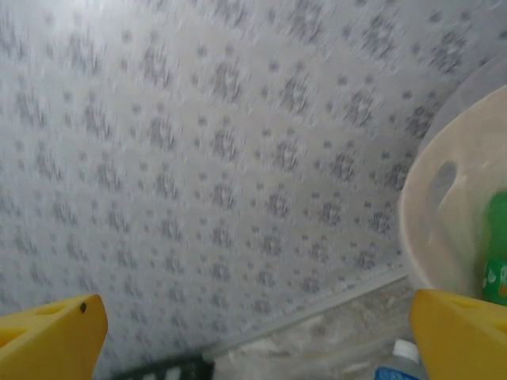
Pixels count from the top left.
(1) To push the white-capped bottle @ (404, 367) away from the green bottle @ (493, 276), which side of the white-capped bottle @ (404, 367) does my hand go on, left or right, from the camera's view?
Solution: right
(2) Which side of the white-capped bottle @ (404, 367) would I tap, right or left as seen in the image, to move it closer to the green bottle @ (493, 276)?
Solution: left
(3) Measuring in pixels up from the bottom edge of the photo, is the white-capped bottle @ (404, 367) at a greater height than the green bottle @ (493, 276)?
Solution: no
(4) Using screen coordinates where y increases downward, is the dy needed to move a cursor from the white-capped bottle @ (404, 367) to the green bottle @ (493, 276) negative or positive?
Solution: negative
